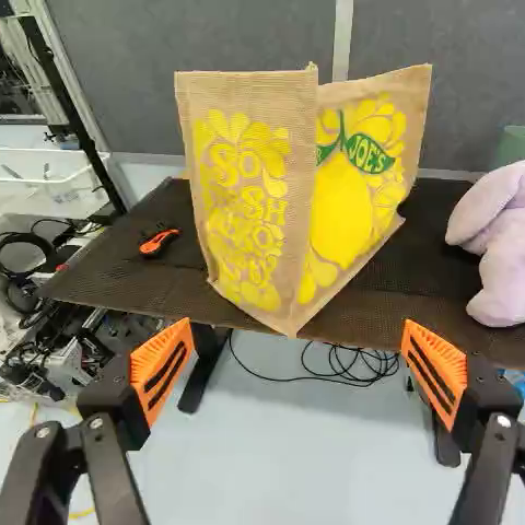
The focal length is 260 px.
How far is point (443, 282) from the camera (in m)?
0.484
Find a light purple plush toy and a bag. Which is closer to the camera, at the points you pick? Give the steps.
Light purple plush toy: at (522, 216), depth ≈ 41.8 cm
Bag: at (291, 221), depth ≈ 32.1 cm
Depths: 32.1 < 41.8
Closer: bag
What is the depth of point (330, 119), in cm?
39.8
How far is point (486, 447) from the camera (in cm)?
9.5
